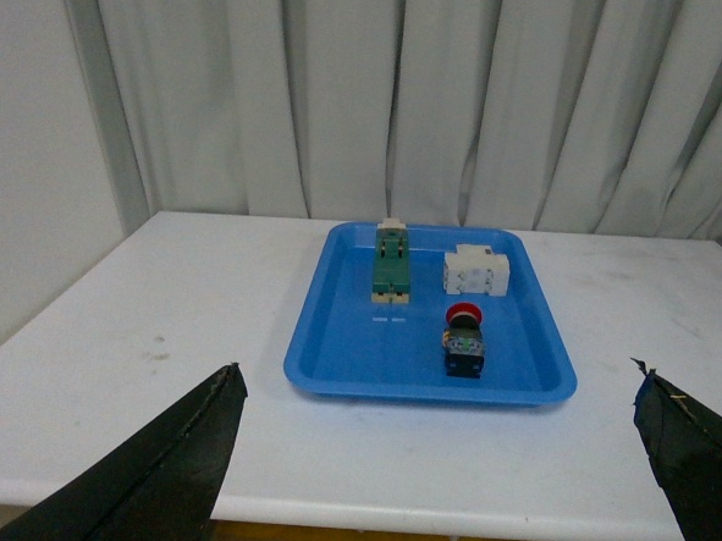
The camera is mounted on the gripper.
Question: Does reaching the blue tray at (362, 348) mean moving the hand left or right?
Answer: left

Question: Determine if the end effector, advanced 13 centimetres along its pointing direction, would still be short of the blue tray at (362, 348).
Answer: Yes

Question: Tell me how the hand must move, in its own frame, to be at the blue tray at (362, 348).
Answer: Left by 3.7 centimetres, down by 25.0 centimetres, forward by 31.1 centimetres

